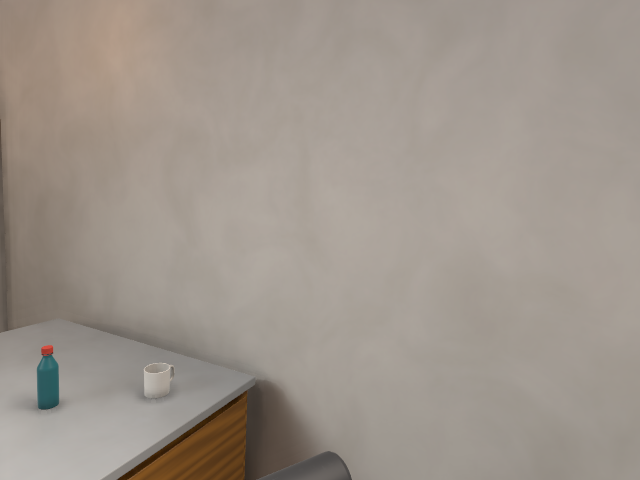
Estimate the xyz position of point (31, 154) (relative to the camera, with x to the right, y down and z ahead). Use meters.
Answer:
(-1.691, -0.501, 2.348)

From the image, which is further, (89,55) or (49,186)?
(49,186)

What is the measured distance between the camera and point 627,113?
1.11 metres

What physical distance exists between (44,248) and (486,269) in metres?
2.41

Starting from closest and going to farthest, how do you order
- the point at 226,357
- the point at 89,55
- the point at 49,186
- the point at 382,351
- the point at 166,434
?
the point at 166,434 → the point at 382,351 → the point at 226,357 → the point at 89,55 → the point at 49,186

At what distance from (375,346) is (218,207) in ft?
2.93

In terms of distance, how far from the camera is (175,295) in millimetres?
1928

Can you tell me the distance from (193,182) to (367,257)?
88.7cm

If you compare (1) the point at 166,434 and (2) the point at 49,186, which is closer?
(1) the point at 166,434

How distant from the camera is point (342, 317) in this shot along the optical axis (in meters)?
1.55

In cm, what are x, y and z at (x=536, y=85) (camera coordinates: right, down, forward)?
(65.1, -46.5, 120.4)

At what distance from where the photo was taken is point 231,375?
1.61 m

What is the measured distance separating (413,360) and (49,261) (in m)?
2.15

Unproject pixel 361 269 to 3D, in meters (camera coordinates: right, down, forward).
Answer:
(0.155, 0.110, 1.497)

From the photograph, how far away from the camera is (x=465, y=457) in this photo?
1384 millimetres

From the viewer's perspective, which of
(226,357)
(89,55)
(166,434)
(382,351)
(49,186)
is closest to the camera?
(166,434)

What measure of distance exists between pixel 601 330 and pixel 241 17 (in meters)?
1.71

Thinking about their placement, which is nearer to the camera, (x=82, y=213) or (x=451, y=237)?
(x=451, y=237)

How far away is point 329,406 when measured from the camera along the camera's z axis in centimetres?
160.4

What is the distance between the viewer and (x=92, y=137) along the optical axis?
210.1 centimetres

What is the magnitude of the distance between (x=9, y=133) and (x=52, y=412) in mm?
1947

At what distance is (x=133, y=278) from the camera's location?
2048mm

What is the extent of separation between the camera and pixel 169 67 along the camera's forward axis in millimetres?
1831
